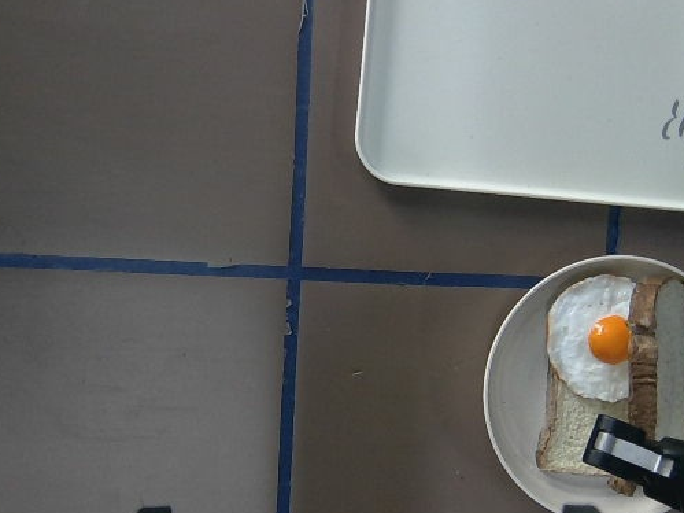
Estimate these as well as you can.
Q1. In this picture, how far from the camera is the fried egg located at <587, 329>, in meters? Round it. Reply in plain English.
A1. The distance from the camera to the fried egg located at <587, 329> is 0.46 meters.

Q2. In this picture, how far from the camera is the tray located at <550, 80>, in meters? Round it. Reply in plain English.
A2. The distance from the camera to the tray located at <550, 80> is 0.47 meters.

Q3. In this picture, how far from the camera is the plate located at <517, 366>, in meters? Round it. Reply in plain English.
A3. The distance from the camera to the plate located at <517, 366> is 0.48 meters.

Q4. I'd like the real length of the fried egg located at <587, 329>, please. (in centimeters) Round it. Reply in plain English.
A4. Lengthwise, the fried egg located at <587, 329> comes in at around 9 centimeters.

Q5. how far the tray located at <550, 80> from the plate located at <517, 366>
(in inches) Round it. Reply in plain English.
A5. Going straight from the tray located at <550, 80> to the plate located at <517, 366> covers 8 inches.

